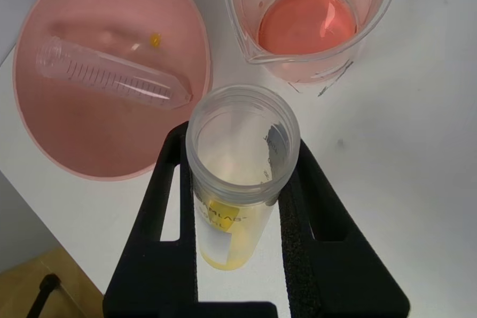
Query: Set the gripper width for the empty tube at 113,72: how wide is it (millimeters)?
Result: My estimate is 28 mm.
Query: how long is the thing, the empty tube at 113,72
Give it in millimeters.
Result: around 119 mm
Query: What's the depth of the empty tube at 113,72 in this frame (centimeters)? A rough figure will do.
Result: Roughly 27 cm.
